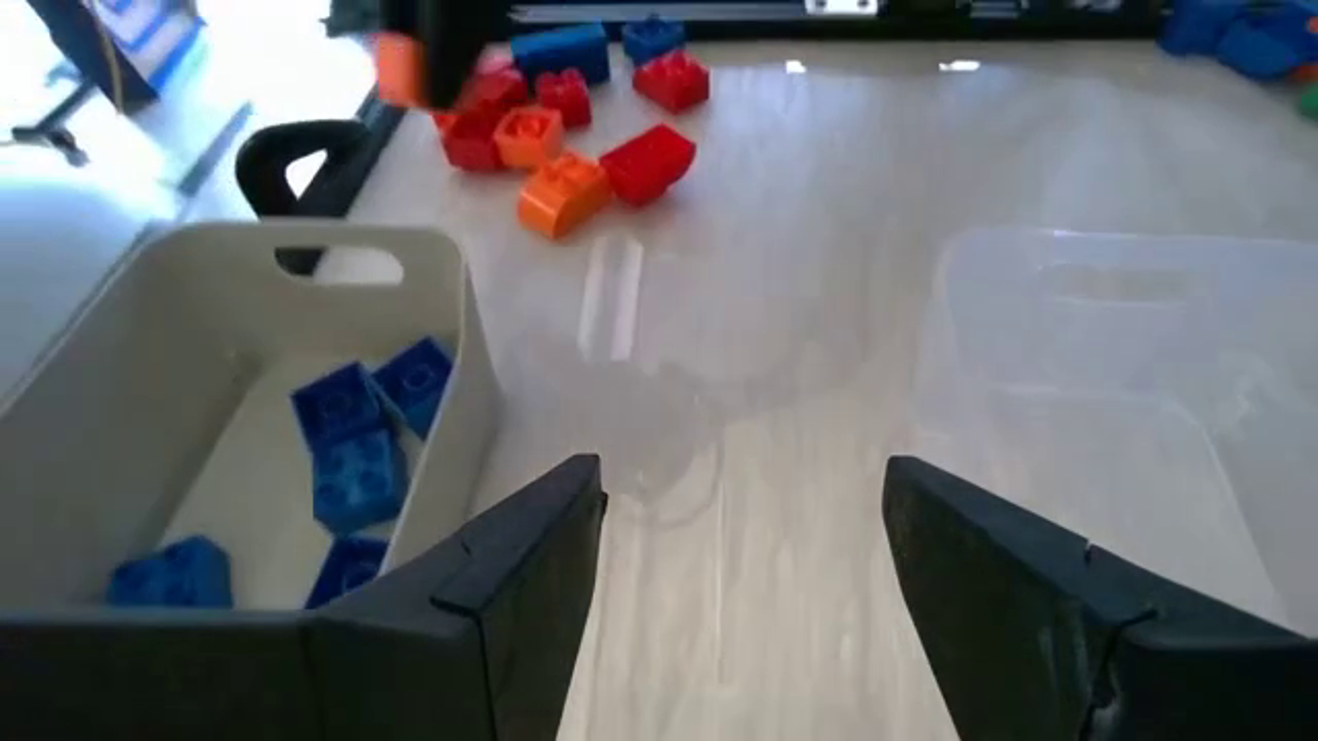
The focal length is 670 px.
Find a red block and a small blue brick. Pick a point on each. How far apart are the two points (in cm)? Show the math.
Red block: pixel (647, 163), depth ~ 37.3 cm
Small blue brick: pixel (176, 577), depth ~ 24.2 cm
Offset across the image ~ 25.7 cm
Depth offset = 37.3 - 24.2 = 13.1 cm
Total distance = sqrt(offset across the image**2 + depth offset**2) = sqrt(25.7**2 + 13.1**2) = 28.8 cm
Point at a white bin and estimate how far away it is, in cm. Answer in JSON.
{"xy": [1119, 377], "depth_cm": 29.0}
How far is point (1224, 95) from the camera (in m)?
0.417
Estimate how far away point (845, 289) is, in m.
0.338
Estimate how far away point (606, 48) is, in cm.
45.0
